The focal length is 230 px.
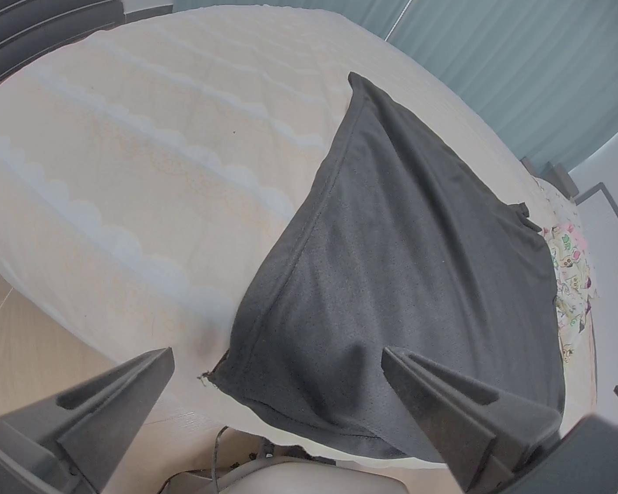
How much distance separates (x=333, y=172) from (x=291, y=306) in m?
0.11

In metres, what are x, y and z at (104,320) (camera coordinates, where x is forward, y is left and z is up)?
(0.081, 0.098, -0.037)

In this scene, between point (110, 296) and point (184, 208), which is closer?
point (110, 296)

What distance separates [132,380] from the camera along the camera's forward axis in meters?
0.05

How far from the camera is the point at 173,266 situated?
0.10m

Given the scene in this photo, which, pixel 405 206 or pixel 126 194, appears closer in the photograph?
pixel 126 194

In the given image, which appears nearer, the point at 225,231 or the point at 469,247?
the point at 225,231

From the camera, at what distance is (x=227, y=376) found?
0.292 feet

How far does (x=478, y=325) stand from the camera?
7.20 inches

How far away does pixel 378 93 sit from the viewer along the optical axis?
279 mm

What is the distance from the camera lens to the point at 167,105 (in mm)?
137

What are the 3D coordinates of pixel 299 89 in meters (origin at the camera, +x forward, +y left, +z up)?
(0.226, 0.006, 0.178)

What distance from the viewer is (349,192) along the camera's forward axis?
16.8 cm

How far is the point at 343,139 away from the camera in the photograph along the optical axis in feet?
0.67

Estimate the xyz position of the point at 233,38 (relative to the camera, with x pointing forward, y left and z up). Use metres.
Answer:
(0.237, 0.096, 0.296)

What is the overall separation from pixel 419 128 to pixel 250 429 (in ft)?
1.25

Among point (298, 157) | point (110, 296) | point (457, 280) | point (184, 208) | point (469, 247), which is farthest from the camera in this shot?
point (469, 247)

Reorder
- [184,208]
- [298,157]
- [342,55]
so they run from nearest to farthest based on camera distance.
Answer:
[184,208] → [298,157] → [342,55]

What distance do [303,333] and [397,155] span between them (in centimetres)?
20.4

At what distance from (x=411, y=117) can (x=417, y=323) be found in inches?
11.49

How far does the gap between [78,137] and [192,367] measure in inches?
6.45

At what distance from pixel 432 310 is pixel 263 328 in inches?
5.05

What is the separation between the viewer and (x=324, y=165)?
176mm
